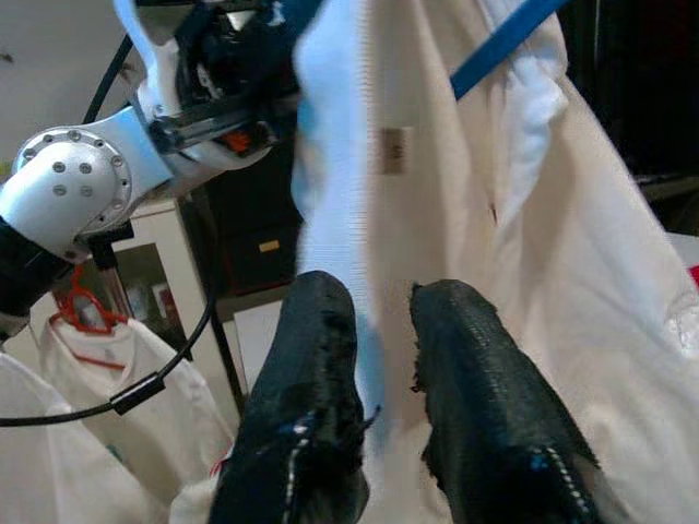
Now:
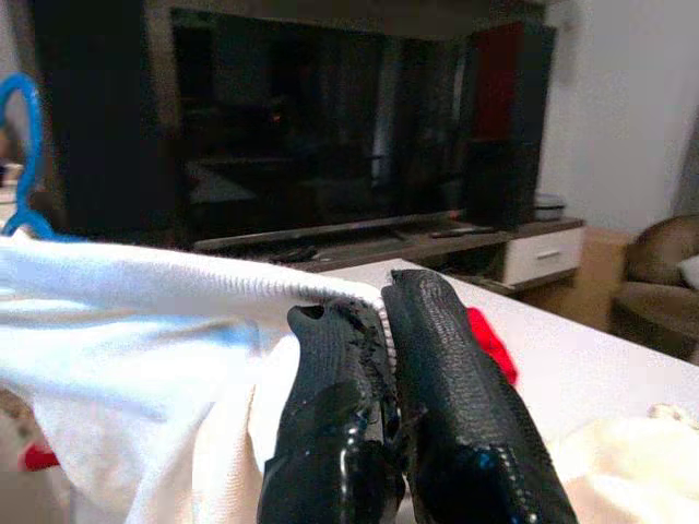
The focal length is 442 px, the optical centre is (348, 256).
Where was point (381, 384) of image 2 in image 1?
on the gripper
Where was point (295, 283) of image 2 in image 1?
moved
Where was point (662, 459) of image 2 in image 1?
out of view
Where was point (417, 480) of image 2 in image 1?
on the gripper
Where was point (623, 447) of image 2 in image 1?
out of view
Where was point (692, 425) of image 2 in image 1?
out of view
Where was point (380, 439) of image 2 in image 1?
on the gripper
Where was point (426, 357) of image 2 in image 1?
on the gripper
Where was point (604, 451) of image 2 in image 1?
out of view
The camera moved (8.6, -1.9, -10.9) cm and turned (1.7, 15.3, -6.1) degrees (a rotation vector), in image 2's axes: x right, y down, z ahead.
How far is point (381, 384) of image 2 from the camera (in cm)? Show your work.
Match in image 1: it moves with the camera, so can't triangulate
Depth by eye ≈ 6.6 cm
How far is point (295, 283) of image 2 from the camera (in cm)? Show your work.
Match in image 1: it moved, so can't triangulate
Depth by eye ≈ 9.3 cm
